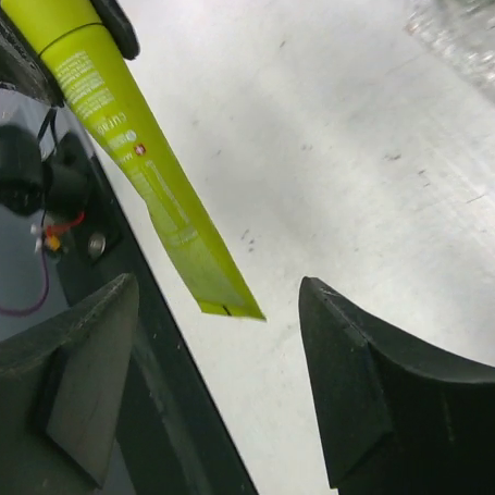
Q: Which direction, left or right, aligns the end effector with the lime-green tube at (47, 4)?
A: That's left.
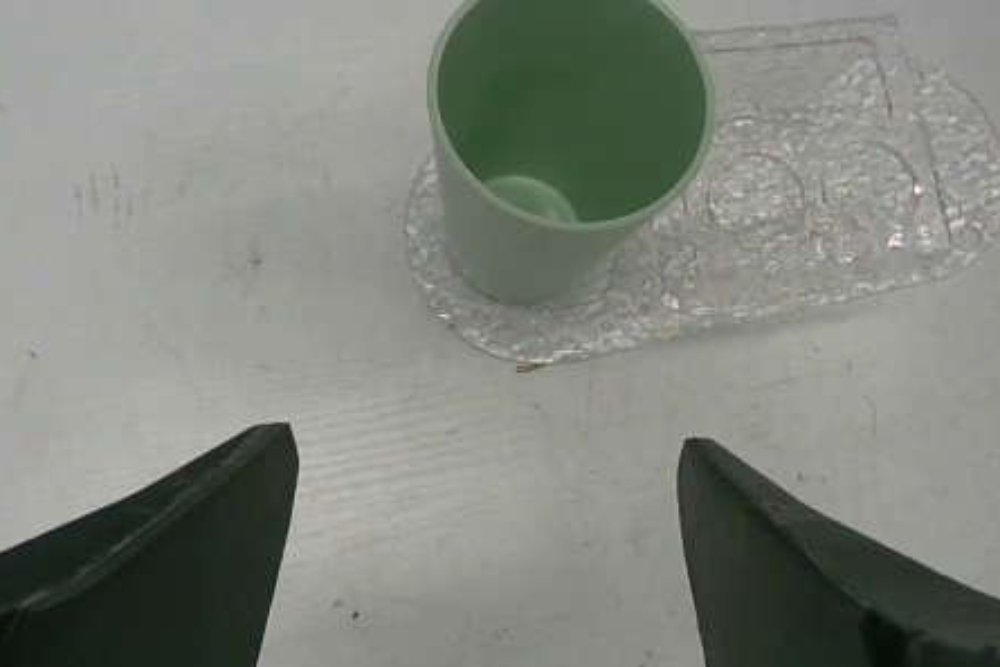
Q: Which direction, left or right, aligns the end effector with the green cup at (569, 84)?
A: That's right.
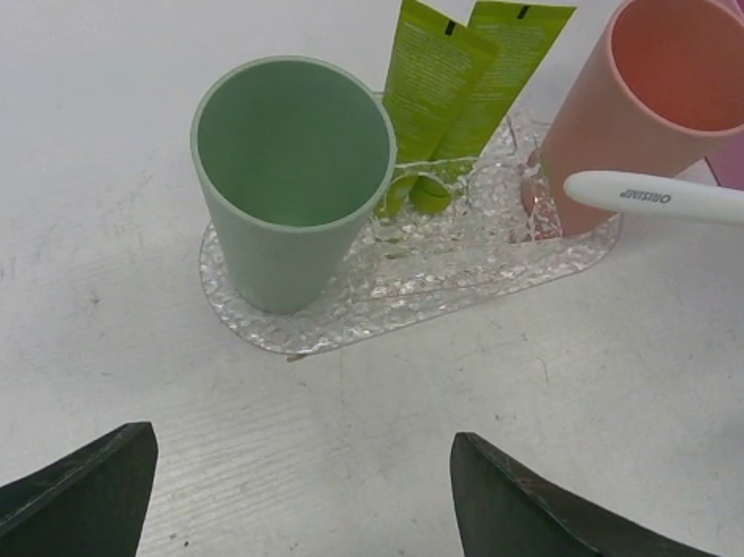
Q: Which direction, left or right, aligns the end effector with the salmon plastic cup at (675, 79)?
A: That's right.
